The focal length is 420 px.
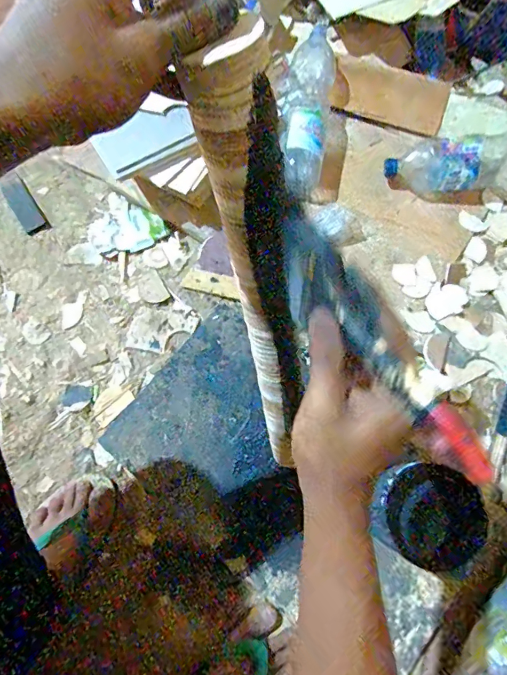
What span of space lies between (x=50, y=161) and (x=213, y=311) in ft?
1.608

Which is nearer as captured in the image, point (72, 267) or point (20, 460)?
point (20, 460)

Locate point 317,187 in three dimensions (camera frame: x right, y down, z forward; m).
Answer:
(0.112, -0.264, 0.742)

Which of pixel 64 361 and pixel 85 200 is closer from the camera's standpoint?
pixel 64 361

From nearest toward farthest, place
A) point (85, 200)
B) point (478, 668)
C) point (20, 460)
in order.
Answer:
point (478, 668), point (20, 460), point (85, 200)

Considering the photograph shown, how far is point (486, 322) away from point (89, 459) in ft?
2.139

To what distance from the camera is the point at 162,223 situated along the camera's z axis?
752 millimetres

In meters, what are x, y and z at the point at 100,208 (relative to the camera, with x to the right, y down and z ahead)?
(-0.287, -0.242, 0.791)

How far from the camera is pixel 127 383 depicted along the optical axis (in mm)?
665

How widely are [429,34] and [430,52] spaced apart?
0.030 meters

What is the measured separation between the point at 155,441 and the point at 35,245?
421mm

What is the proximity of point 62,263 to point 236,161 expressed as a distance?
0.587 m

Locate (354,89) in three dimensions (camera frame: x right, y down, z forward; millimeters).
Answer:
(193, -475, 807)

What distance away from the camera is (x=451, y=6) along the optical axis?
0.748 meters

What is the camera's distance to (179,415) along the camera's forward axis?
2.088 ft

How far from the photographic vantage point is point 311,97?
795 millimetres

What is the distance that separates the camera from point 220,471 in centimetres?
59.1

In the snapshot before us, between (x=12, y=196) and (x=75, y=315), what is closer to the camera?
(x=75, y=315)

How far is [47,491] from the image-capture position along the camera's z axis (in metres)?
0.610

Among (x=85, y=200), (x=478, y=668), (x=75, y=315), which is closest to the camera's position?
(x=478, y=668)

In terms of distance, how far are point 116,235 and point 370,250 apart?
1.445ft

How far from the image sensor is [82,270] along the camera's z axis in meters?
0.741

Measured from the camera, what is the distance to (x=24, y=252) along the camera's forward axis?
29.69 inches
